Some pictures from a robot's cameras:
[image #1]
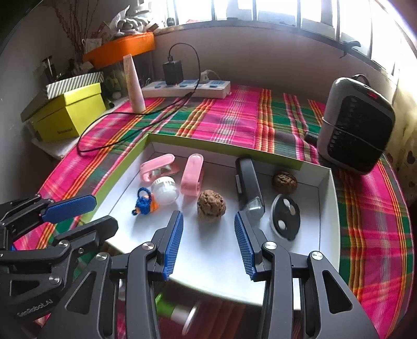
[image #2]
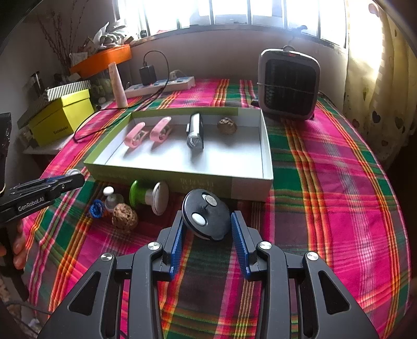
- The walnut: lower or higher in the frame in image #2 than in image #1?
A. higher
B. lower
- A
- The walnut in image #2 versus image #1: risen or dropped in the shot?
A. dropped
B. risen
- B
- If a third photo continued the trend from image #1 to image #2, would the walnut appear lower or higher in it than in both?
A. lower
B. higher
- B
